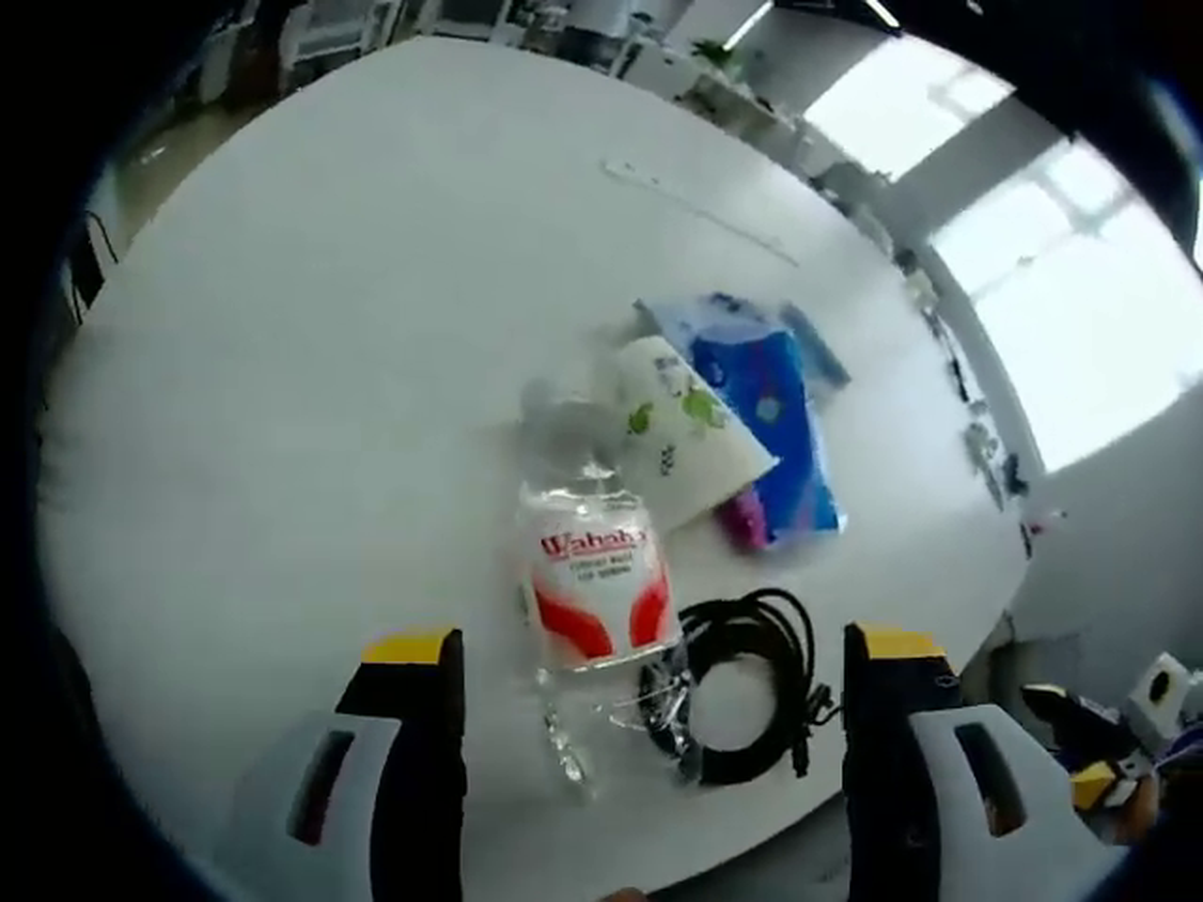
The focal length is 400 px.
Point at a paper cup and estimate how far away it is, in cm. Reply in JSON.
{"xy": [687, 455], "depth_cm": 15.9}
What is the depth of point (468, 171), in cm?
23.9
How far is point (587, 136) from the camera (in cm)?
35.5
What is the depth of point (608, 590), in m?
0.122
